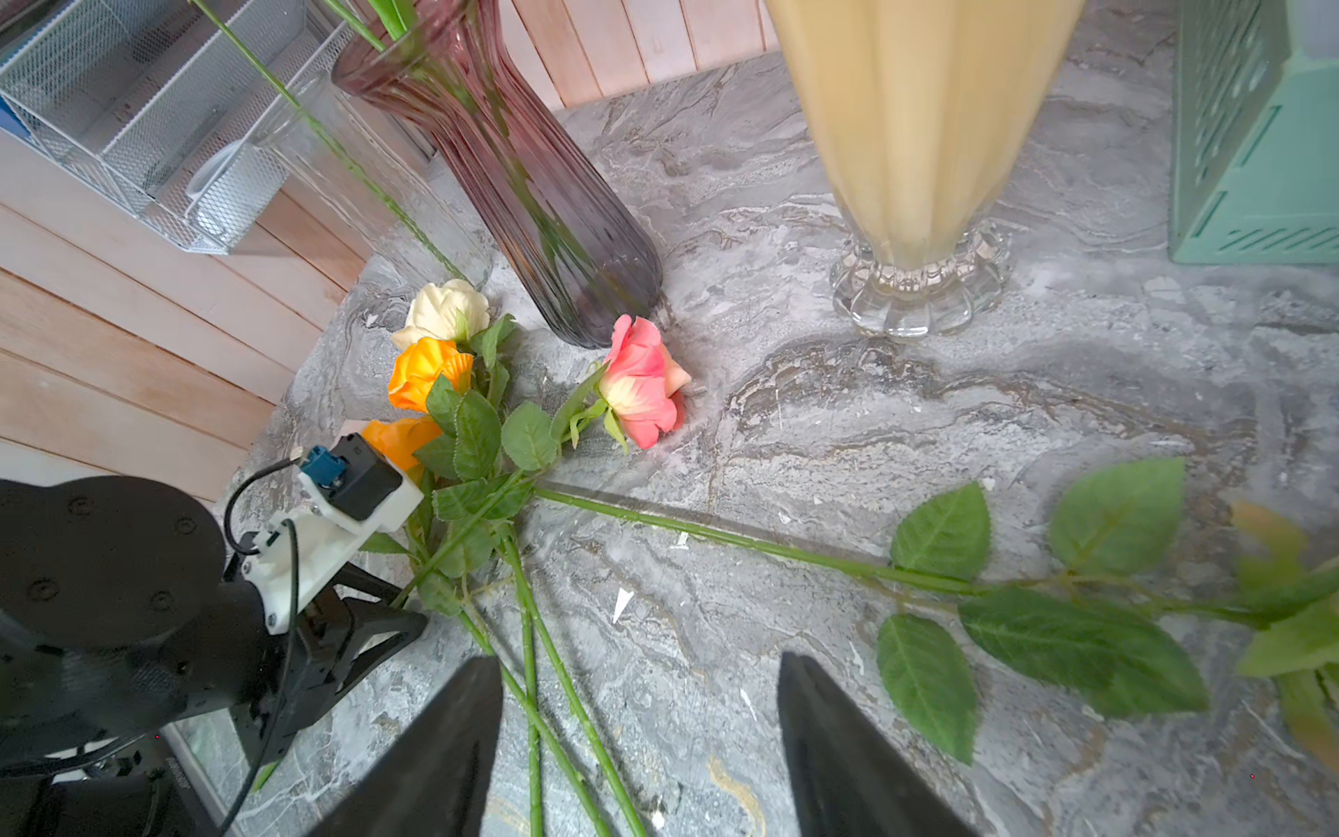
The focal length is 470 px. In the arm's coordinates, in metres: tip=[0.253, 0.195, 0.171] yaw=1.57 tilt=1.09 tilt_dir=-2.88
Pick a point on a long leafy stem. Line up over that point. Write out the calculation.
Long leafy stem: at (724, 537)
Spot straight below the gripper: (800, 709)
Gap right in the image ≈ -0.029 m
Gap up in the image ≈ 0.079 m
Image right, in the arm's axes = (cos(yaw), sin(yaw)) = (cos(1.57), sin(1.57)) = (0.001, 1.000)
Image up, in the arm's axes = (-sin(yaw), cos(yaw)) = (-1.000, 0.001)
Move = gap right * image right + gap up * image up = -0.029 * (0.001, 1.000) + 0.079 * (-1.000, 0.001) = (-0.079, -0.029) m
New position = tip + move = (0.253, 0.195) + (-0.079, -0.029) = (0.174, 0.166) m
Distance to move = sqrt((-0.079)^2 + (-0.029)^2) = 0.084 m
Lined up before moving (within 0.02 m)? 0.084 >= 0.02, so no
